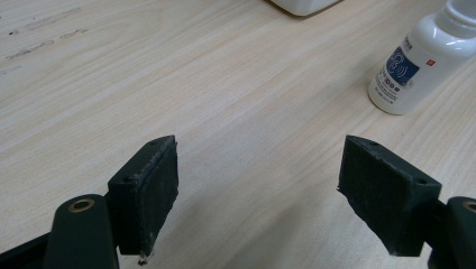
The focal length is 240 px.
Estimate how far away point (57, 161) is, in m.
0.127
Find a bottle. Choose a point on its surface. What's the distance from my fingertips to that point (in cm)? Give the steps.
Where the fingertips would meet: pixel (258, 150), depth: about 11.4 cm
Bottle: pixel (419, 62), depth: about 12.3 cm
Ahead = object depth - fingertip depth = 12.3 - 11.4 = 0.9 cm
Right of the fingertips: about 8.2 cm
Down from the fingertips: about -4.4 cm
Total distance = sqrt(ahead^2 + right^2 + down^2) = sqrt(0.9^2 + 8.2^2 + (-4.4)^2) = 9.3 cm
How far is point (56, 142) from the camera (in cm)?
13.2
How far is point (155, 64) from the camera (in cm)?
16.5
